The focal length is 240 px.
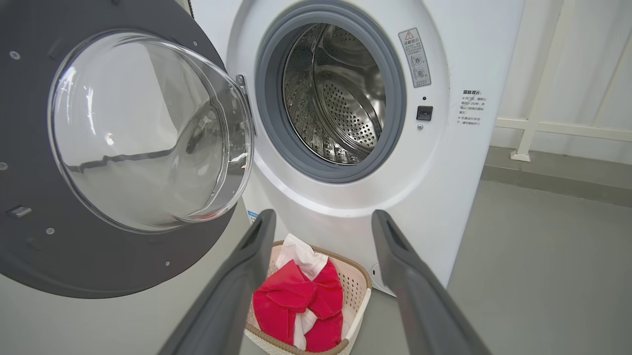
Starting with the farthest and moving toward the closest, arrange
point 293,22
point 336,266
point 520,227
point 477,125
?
point 520,227 → point 336,266 → point 293,22 → point 477,125

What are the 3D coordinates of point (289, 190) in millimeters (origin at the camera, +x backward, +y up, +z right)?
(-656, 18, -67)

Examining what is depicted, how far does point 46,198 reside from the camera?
25.7 centimetres

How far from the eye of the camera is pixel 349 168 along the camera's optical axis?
52.3 centimetres

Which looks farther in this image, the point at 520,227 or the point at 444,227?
the point at 520,227

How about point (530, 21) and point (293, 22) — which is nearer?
point (293, 22)

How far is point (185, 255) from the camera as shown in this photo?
0.44 metres

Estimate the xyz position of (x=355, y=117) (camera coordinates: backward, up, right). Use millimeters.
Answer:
(-852, 282, 146)

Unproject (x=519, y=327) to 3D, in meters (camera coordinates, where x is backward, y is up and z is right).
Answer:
(-0.541, -0.303, 0.478)

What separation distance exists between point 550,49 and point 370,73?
0.74m

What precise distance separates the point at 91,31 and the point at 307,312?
1.922 feet

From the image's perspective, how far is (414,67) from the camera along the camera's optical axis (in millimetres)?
367

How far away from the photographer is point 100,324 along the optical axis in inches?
25.88

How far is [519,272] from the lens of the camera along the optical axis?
667mm

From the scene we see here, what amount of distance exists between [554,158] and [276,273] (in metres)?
1.33

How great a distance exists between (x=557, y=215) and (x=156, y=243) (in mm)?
1236

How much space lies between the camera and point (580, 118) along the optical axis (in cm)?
93.6

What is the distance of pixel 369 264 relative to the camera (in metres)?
0.60

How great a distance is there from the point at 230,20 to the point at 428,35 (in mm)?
391

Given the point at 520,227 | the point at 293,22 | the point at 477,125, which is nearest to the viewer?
the point at 477,125

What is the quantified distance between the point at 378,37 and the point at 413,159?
20.8 cm

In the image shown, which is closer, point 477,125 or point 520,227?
point 477,125

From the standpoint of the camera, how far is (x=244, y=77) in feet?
1.84
